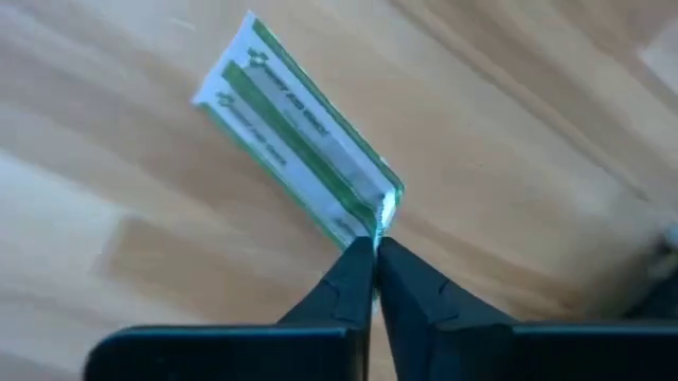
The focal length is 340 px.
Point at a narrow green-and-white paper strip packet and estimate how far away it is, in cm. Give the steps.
Pixel: (260, 98)
Edge pixels: (221, 56), (390, 223)
Span in pixels = √((390 - 221)² + (223 - 56)²) = 238 px
Actual span ≈ 7.6 cm
Distance from the camera = focal length · actual span / span in pixels = 340 · 7.6 / 238 = 10.9 cm
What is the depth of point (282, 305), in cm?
13.7
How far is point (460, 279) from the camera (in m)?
0.14
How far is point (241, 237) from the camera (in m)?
0.12
